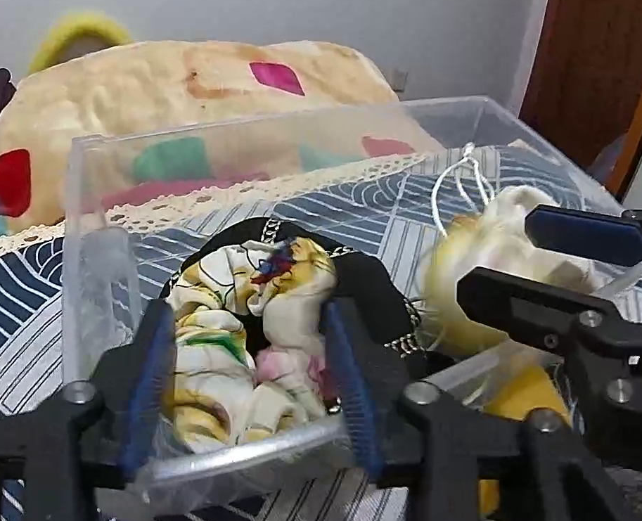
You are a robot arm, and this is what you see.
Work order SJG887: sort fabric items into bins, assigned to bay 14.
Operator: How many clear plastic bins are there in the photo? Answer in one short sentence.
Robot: There is one clear plastic bin.
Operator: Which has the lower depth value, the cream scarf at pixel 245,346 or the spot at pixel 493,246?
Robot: cream scarf at pixel 245,346
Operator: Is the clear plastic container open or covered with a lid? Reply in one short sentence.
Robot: The clear plastic container is open.
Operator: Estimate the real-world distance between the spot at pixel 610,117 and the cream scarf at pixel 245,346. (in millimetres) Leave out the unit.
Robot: 2189
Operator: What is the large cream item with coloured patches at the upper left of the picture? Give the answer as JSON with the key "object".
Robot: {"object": "pillow"}
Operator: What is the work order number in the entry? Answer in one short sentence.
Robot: The work order number is SJG887.
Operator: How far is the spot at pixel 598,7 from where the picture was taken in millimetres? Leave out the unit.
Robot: 1502
